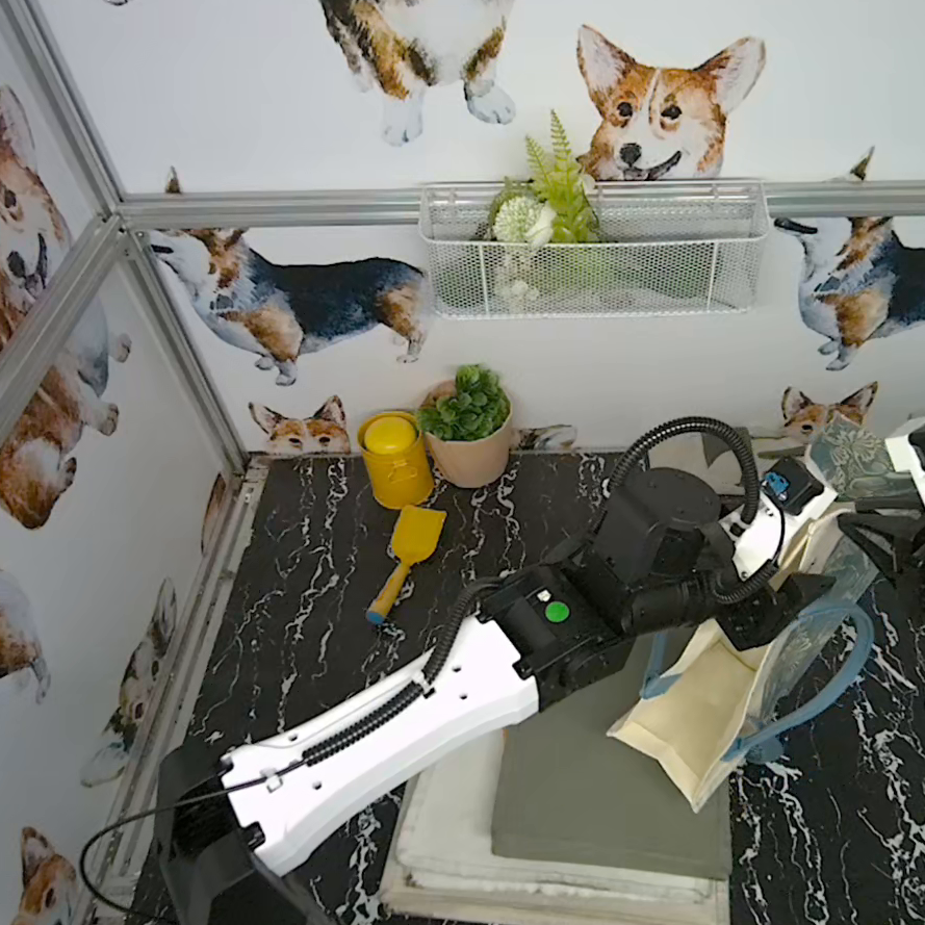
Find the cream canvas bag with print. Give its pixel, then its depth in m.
(599, 916), 0.790 m
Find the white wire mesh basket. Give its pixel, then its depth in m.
(669, 248), 0.860 m
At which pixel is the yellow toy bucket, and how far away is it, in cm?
(401, 479), 111.1 cm
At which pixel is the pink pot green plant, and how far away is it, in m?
(466, 420), 1.088 m
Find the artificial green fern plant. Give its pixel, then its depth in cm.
(543, 225), 83.1 cm
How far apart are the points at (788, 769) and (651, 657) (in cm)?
25.8
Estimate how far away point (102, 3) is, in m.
0.785
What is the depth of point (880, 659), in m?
1.003
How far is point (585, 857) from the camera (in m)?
0.794
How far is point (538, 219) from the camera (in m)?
0.834
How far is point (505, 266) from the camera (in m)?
0.899
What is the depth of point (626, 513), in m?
0.486
